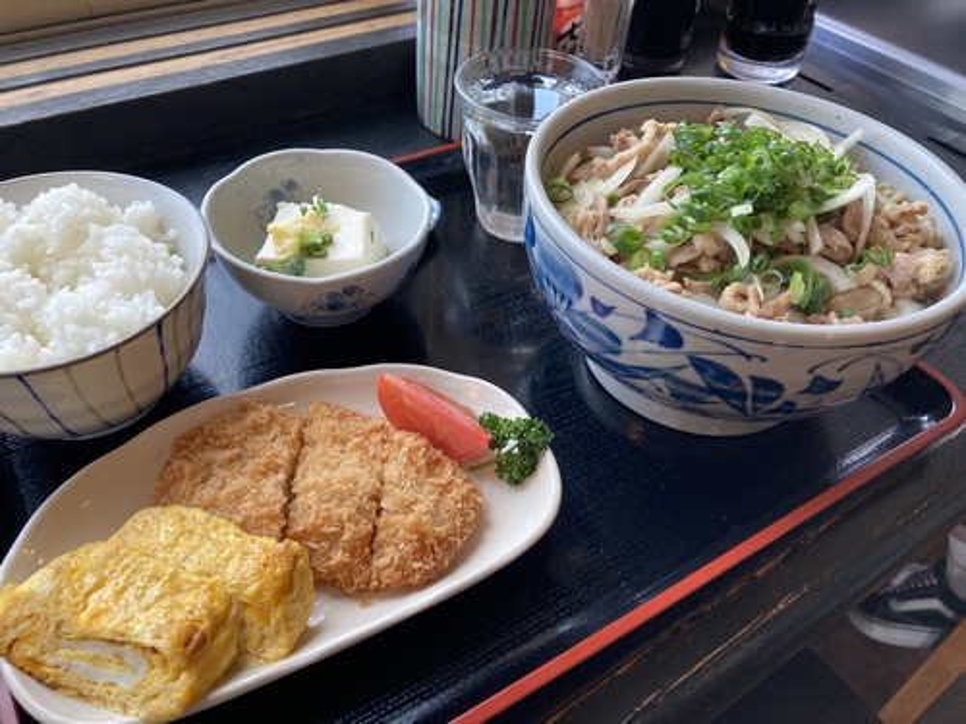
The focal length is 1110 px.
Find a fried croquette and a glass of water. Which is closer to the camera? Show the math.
Fried croquette: at (331, 489), depth: about 44.2 cm
Glass of water: at (511, 122), depth: about 55.6 cm
Comparison: 44.2 < 55.6
Answer: fried croquette
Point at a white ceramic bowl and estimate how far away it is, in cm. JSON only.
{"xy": [333, 184], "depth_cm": 57.0}
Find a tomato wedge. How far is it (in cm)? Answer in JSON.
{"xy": [431, 416], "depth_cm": 46.7}
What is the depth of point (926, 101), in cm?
74.4
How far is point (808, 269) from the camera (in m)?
0.449
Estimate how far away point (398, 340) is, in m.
0.525
